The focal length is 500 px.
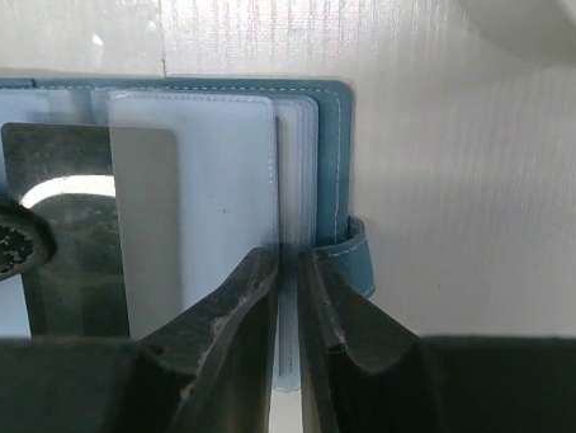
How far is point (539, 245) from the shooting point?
152 mm

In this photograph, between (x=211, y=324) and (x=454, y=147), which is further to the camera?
(x=454, y=147)

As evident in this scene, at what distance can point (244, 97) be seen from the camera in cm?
13.9

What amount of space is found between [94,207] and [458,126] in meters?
0.115

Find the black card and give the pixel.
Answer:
[57, 172]

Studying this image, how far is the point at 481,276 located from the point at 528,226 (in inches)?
0.84

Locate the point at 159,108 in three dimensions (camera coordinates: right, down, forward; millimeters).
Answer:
(-37, -31, 144)

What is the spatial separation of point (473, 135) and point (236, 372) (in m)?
0.109

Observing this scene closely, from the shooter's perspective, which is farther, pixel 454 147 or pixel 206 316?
pixel 454 147

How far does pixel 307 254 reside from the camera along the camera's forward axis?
0.440 ft

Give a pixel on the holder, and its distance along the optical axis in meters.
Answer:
(331, 140), 0.148 meters

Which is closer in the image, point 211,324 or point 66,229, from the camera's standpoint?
point 211,324

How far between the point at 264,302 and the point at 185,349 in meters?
0.036

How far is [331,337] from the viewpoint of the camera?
0.264ft

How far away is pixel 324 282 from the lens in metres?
0.110

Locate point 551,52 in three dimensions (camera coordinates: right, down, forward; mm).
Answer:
(73, -45, 134)

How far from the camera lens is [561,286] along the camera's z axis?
0.155 meters

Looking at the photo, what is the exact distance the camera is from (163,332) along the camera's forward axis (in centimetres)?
8.3

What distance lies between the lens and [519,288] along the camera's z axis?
0.518 ft
